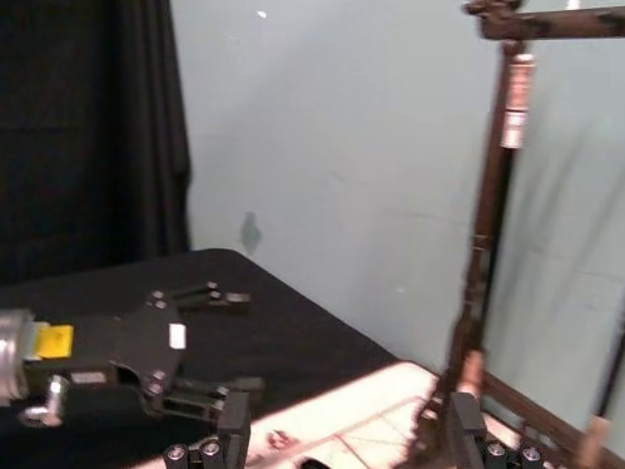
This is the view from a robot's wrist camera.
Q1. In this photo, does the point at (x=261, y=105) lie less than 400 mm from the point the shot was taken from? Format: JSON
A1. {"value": false}

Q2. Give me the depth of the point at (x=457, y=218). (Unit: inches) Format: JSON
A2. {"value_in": 18.9}

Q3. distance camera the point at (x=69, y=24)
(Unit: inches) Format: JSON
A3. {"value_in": 32.9}

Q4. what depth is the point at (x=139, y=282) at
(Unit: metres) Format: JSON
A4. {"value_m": 0.738}

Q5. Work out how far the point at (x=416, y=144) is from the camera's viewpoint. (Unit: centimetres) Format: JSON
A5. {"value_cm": 50.8}

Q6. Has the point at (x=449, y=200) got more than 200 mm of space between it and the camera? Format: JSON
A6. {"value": true}

